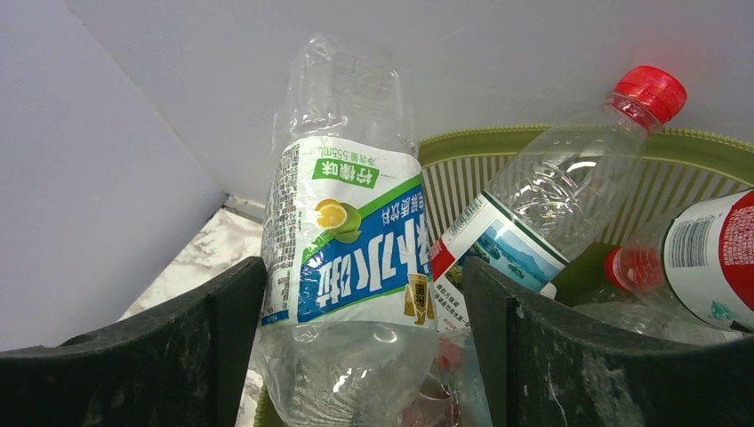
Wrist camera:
> If a background remover erased everything farther away than the nearer of the red cap near (647,84) and the bottle near (349,340), would the red cap near (647,84) survive? Format: JSON
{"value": "no"}
> If the camera moved only as far as the red cap near (647,84) is away, would it still fall short of the bottle near (349,340)? Format: JSON
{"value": "no"}
> If the camera image were flipped horizontally, on which side of the red cap near (647,84) would the bottle near (349,340) appear, right or left? Format: JSON
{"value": "right"}
> Split the photo with one vertical cut so the bottle near (349,340) and the red cap near (647,84) land in different parts: is the bottle near (349,340) in the right or left part? Format: JSON
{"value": "left"}
